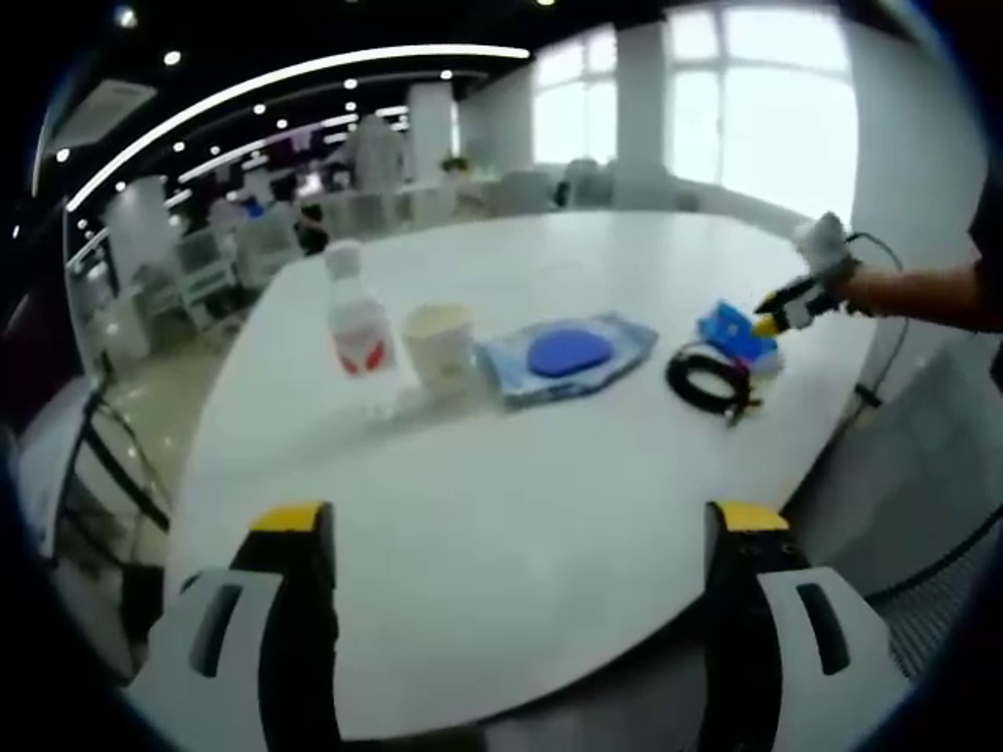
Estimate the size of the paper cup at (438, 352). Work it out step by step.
True size: about 9.4 cm
Endpoints: (438, 304), (438, 395)
Size in pixels = 395 - 304 = 91 px
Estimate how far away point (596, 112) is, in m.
2.778
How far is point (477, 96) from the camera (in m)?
4.498
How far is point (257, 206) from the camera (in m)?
2.155
